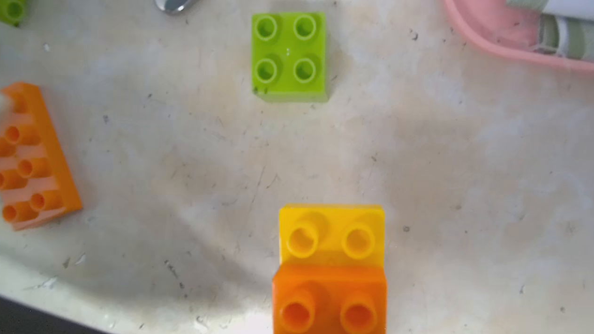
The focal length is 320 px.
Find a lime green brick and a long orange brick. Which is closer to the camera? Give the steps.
Lime green brick: at (290, 55), depth ≈ 13.3 cm
Long orange brick: at (329, 318), depth ≈ 8.4 cm
Compare the depths: 8.4 < 13.3
Answer: long orange brick
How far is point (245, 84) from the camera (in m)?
0.155
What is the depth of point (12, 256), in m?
0.171
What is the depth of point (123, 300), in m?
0.167
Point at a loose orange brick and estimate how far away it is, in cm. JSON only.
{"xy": [29, 162], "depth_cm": 15.3}
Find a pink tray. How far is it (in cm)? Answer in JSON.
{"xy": [472, 2], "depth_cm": 14.2}
